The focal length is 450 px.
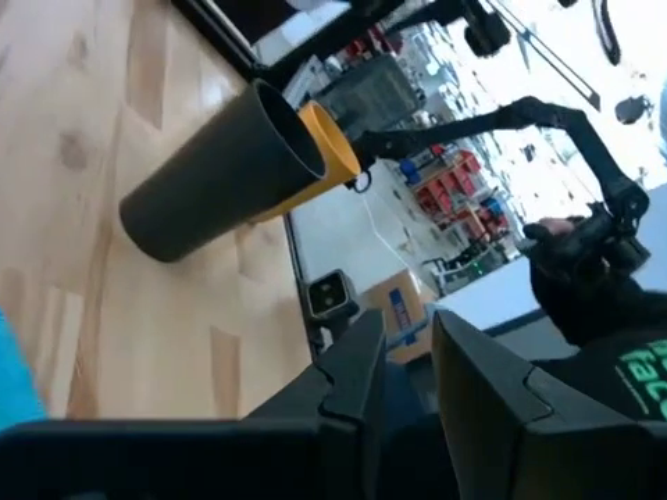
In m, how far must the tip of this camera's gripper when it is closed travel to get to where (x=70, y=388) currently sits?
0.200

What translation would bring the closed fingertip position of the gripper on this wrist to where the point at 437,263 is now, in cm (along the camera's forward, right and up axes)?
(441.7, 104.4, -11.5)

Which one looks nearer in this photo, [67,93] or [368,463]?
[368,463]

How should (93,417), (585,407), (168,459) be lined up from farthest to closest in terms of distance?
(93,417) > (585,407) > (168,459)

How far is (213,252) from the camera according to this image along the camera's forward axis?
1.323ft

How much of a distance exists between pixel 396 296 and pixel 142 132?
3082mm

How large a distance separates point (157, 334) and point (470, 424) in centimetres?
26.2

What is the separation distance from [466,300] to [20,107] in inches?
135.38

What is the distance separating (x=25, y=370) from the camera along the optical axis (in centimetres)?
20.9

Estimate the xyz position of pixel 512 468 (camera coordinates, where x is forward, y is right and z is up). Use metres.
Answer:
(0.059, 0.025, -0.030)

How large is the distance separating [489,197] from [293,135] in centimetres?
440.9

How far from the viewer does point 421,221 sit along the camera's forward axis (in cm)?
467.2

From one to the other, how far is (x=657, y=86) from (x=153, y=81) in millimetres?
3941

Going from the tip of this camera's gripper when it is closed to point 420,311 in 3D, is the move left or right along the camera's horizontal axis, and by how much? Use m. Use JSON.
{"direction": "right", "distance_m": 0.608}

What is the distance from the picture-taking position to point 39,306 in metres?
0.243

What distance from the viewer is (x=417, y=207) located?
15.525 feet

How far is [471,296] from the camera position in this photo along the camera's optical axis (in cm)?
346.4

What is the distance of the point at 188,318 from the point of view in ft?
1.086

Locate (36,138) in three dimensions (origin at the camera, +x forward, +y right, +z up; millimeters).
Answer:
(303, -188, 71)

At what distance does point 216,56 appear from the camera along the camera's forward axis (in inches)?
26.67

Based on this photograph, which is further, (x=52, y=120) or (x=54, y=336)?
(x=52, y=120)

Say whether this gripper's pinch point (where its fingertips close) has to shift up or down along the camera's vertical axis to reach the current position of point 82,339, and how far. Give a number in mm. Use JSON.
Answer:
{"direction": "down", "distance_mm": 28}

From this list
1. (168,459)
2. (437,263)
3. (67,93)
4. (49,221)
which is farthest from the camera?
(437,263)

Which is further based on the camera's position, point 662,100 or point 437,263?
point 437,263

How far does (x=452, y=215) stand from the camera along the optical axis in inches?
179.79

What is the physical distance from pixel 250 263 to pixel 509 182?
4.271m

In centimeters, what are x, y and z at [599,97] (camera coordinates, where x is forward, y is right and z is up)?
(344.8, 215.2, 123.2)
